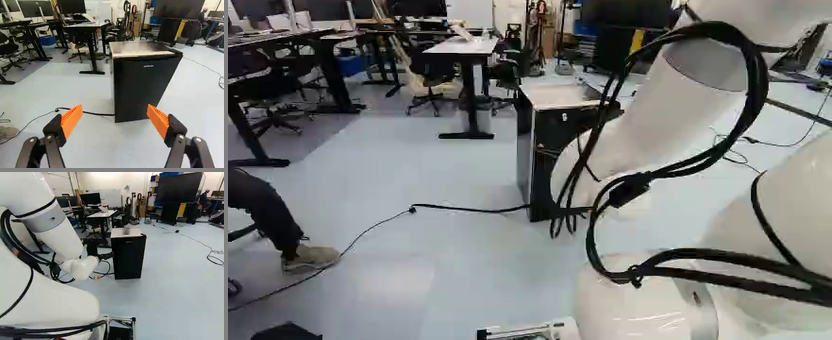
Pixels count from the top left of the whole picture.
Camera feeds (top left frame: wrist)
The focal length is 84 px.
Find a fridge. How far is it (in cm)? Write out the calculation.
Position in the image: (147, 84)
Edges: (113, 82), (171, 78)
Size in pixels = √((171 - 113)² + (82 - 78)²) = 58 px
Real size ≈ 46.7 cm
Depth = focal length · real size / size in pixels = 84 · 46.7 / 58 = 67.6 cm
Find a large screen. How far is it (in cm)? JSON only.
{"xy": [178, 7], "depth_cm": 236.4}
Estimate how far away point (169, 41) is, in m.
3.462
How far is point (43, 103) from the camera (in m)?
1.153
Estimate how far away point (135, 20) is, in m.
4.044
